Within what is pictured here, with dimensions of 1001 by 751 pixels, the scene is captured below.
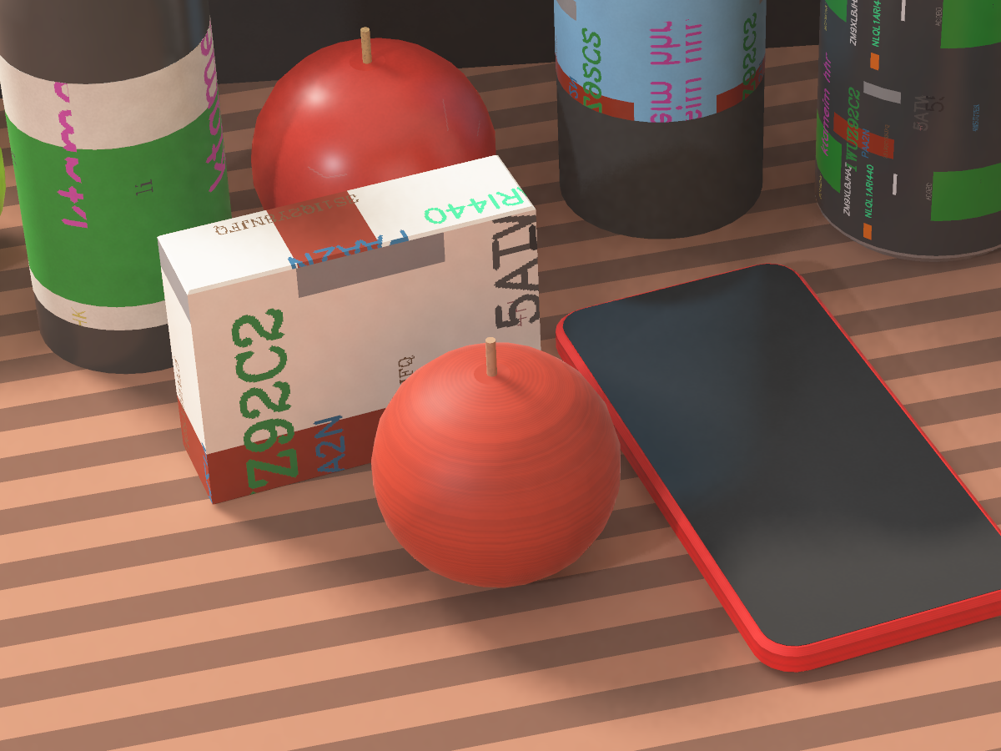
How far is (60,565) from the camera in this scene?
79.5cm

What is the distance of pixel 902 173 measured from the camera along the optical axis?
865 millimetres

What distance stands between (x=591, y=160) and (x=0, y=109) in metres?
0.20

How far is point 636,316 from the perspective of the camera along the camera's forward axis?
33.72 inches

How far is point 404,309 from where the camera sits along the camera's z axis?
79.7 centimetres

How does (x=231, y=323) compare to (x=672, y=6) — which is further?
(x=672, y=6)

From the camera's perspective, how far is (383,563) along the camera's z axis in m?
0.79

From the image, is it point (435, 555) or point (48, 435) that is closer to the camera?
point (435, 555)

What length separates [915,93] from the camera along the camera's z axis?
2.784 feet

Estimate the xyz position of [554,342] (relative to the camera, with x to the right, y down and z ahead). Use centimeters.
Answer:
(1.5, -0.9, 86.2)

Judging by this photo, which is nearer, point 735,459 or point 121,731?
point 121,731

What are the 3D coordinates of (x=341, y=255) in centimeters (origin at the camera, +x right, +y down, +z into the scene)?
(-4.0, -3.0, 78.0)

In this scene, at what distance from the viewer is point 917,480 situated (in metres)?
0.80

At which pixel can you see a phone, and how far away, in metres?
[787,467], 0.802 metres

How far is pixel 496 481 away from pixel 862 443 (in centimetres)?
11.5

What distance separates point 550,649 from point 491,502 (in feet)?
0.14

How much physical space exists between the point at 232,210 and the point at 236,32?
73mm

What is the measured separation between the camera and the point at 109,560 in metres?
0.80
